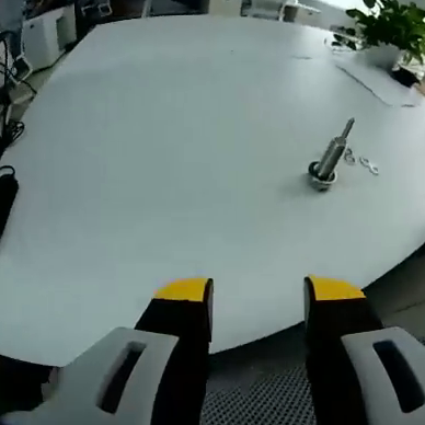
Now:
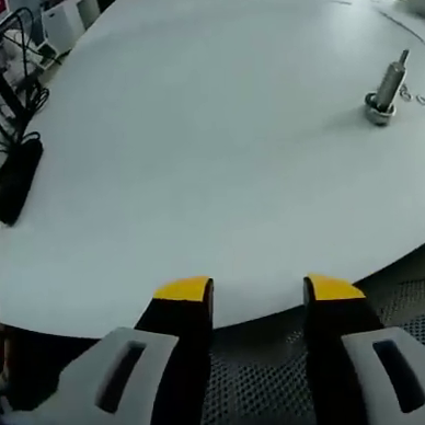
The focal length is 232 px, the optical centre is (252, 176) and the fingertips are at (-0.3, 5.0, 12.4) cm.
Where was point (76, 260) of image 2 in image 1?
[55, 291]
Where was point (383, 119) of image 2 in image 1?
[325, 186]
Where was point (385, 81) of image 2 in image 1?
[327, 154]
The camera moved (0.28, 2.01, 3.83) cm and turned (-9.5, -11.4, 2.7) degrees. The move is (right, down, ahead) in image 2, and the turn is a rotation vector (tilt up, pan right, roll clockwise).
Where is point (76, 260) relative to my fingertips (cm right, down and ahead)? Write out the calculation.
Same point in image 1: (55, 291)
Lens distortion: too large to triangulate
Depth ≈ 14.2 cm
Right of the camera ≈ -14.7 cm
Down from the camera ≈ 6.9 cm
From the fingertips = (right, down, depth) - fingertips = (-14.7, 6.9, 14.2) - (-0.3, 5.0, 12.4) = (-14.4, 1.9, 1.8) cm
Is that point where the fingertips would close? no
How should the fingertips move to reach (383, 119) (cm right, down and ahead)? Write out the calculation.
Same point in image 1: (325, 186)
Lens distortion: too large to triangulate
Depth ≈ 20.3 cm
Right of the camera ≈ 13.3 cm
Down from the camera ≈ -5.8 cm
From the fingertips = (right, down, depth) - fingertips = (13.3, -5.8, 20.3) - (-0.3, 5.0, 12.4) = (13.6, -10.8, 7.9) cm
Is that point where the fingertips would close? no
